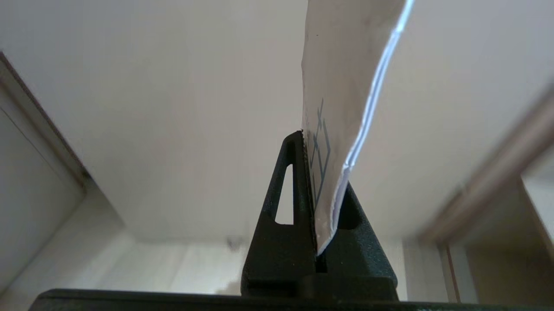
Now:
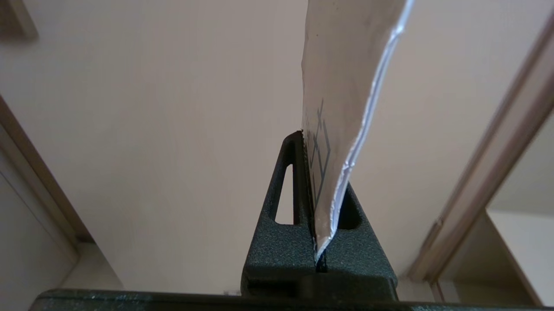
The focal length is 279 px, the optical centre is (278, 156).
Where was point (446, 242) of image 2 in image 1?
[469, 210]
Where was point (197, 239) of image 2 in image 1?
[199, 185]
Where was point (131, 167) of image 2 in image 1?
[125, 99]
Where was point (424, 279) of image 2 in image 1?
[435, 245]
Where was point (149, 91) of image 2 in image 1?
[139, 2]
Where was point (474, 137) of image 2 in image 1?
[537, 92]
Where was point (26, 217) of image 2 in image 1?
[27, 149]
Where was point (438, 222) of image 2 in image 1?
[463, 189]
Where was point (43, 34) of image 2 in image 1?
out of view
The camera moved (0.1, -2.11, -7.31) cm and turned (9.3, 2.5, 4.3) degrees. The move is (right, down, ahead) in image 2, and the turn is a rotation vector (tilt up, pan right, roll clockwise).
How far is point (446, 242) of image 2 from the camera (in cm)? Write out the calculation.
Same point in image 1: (469, 210)
Lens distortion: small
Without the rotation = (469, 210) rotated by (-9.3, -2.5, -4.3) degrees = (464, 242)
Parallax in x = 464 - 446 = 18 px
Pixels from centre = 464 - 278 = 186 px
Depth = (focal length * move right - pixels from centre * move ahead) / parallax = (279 * 0.1 - 186 * (-7.31)) / 18 = (27.9 - (-1359.66)) / 18 = 1387.56 / 18 = 77.1 cm
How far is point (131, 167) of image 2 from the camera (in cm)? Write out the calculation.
Same point in image 1: (125, 99)
Lens distortion: small
Without the rotation = (125, 99) rotated by (-9.3, -2.5, -4.3) degrees = (109, 156)
Parallax in x = 109 - 131 = -22 px
Pixels from centre = 109 - 278 = -169 px
Depth = (focal length * move right - pixels from centre * move ahead) / parallax = (279 * 0.1 - (-169) * (-7.31)) / (-22) = (27.9 - 1235.39) / (-22) = -1207.49 / (-22) = 54.9 cm
